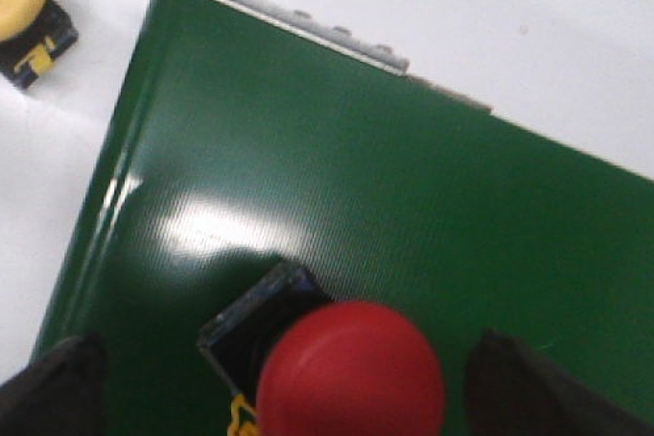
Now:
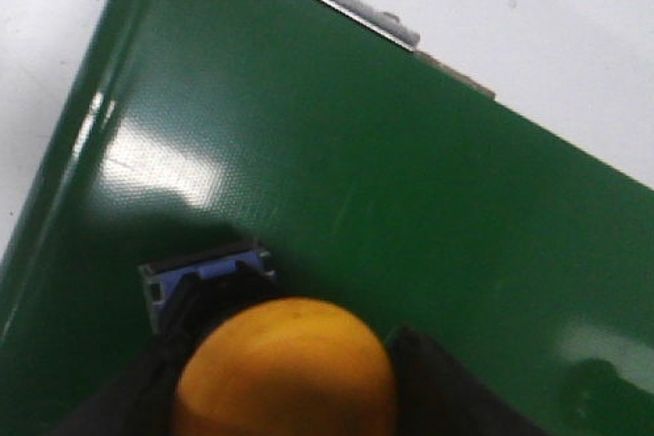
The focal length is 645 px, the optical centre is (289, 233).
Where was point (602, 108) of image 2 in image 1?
[631, 120]
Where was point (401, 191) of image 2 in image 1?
[411, 206]
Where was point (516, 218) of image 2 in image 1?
[532, 224]
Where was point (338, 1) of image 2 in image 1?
[331, 42]
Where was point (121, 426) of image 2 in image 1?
on the gripper
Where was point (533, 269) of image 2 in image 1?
[558, 274]
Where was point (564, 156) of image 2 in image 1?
[573, 162]
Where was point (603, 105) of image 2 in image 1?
[632, 117]
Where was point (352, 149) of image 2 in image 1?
[359, 170]
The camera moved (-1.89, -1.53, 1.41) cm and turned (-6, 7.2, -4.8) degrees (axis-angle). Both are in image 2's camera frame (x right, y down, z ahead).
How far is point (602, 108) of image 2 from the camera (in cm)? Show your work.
In image 1: (631, 120)
Lens distortion: small
Without the rotation = (631, 120) rotated by (6, -7.2, 4.8) degrees = (550, 82)
Shift in x = 550 − 602 = -52 px
Pixels from centre = 550 − 289 = 261 px
Depth = (focal length × move right − pixels from centre × move ahead) / shift = (645 × (-1.89) − 261 × 1.41) / (-52) = (-1219.05 − 368.01) / (-52) = -1587.06 / (-52) = 30.5 cm
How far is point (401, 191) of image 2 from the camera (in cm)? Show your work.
In image 1: (411, 206)
Lens distortion: small
Without the rotation = (411, 206) rotated by (6, -7.2, 4.8) degrees = (334, 146)
Shift in x = 334 − 401 = -67 px
Pixels from centre = 334 − 289 = 45 px
Depth = (focal length × move right − pixels from centre × move ahead) / shift = (645 × (-1.89) − 45 × 1.41) / (-67) = (-1219.05 − 63.45) / (-67) = -1282.5 / (-67) = 19.1 cm
